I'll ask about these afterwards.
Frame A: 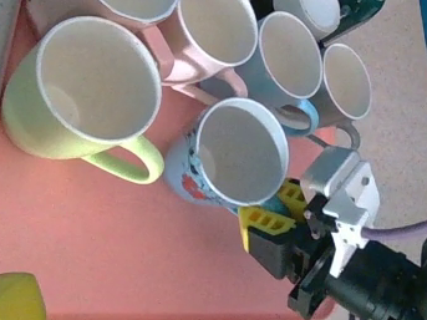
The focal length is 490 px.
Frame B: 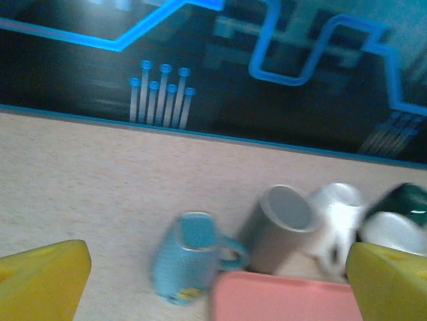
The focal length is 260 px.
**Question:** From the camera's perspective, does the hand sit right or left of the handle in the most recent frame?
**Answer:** Left

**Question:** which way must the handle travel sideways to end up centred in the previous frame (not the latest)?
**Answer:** Right

